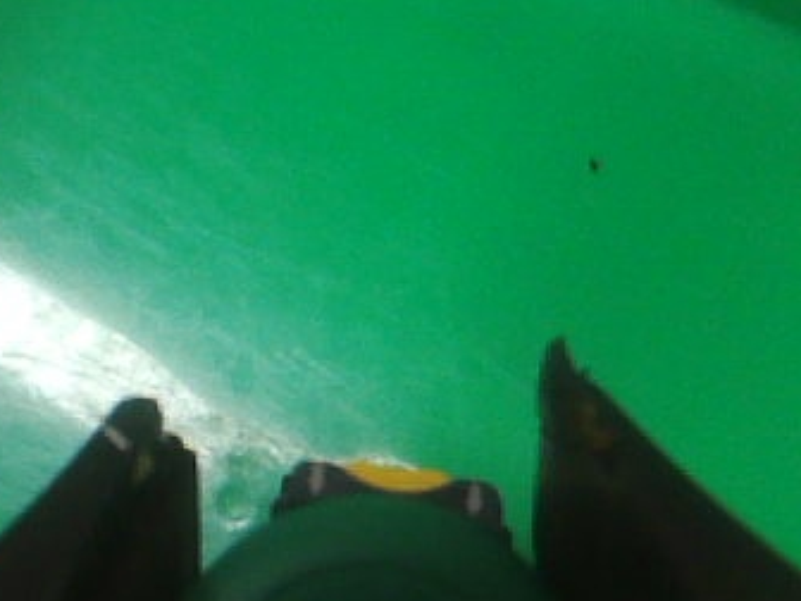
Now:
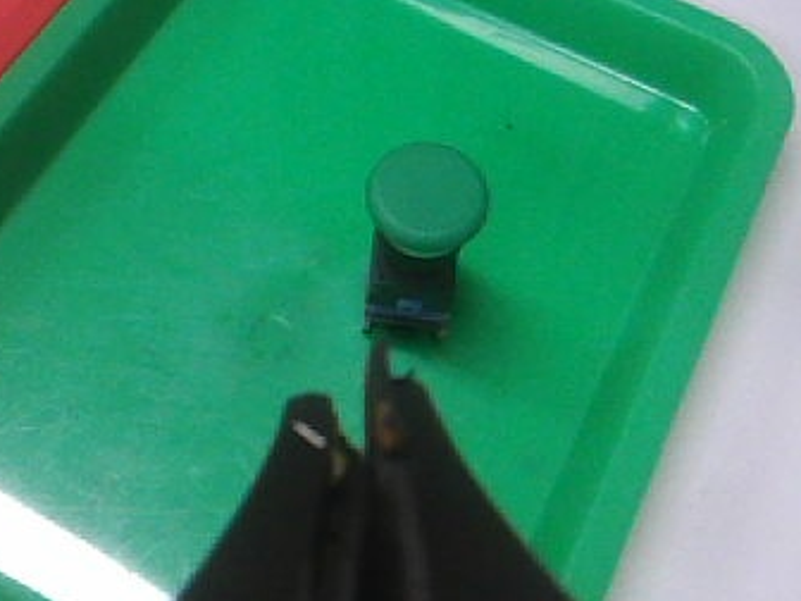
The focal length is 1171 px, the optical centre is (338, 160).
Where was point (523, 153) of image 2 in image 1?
[622, 220]
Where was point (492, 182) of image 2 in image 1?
[566, 285]
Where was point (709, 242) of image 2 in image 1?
out of view
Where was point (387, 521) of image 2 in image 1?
on the gripper
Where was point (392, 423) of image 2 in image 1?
on the gripper
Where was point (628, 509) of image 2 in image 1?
out of view
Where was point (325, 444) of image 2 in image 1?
on the gripper
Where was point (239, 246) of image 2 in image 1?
hidden
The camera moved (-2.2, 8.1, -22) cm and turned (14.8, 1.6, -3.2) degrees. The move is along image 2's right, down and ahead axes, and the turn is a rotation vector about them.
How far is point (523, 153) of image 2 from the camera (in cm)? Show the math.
Same point in image 1: (622, 220)
Lens distortion: small
Corrected for the turn = (622, 220) rotated by (-14.8, -1.6, 3.2) degrees = (588, 549)
Parallax in y = 549 − 153 = 396 px
Pixels from centre = 549 − 160 = 389 px
Depth = (focal length × move down − pixels from centre × move ahead) ÷ parallax = (1171 × 8.1 − 389 × (-22)) ÷ 396 = (9485.1 − (-8558)) ÷ 396 = 18043.1 ÷ 396 = 45.6 cm
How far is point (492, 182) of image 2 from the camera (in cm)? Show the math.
Same point in image 1: (566, 285)
Lens distortion: small
Corrected for the turn = (566, 285) rotated by (-14.8, -1.6, 3.2) degrees = (529, 618)
Parallax in y = 618 − 182 = 436 px
Pixels from centre = 618 − 160 = 458 px
Depth = (focal length × move down − pixels from centre × move ahead) ÷ parallax = (1171 × 8.1 − 458 × (-22)) ÷ 436 = (9485.1 − (-10076)) ÷ 436 = 19561.1 ÷ 436 = 44.9 cm
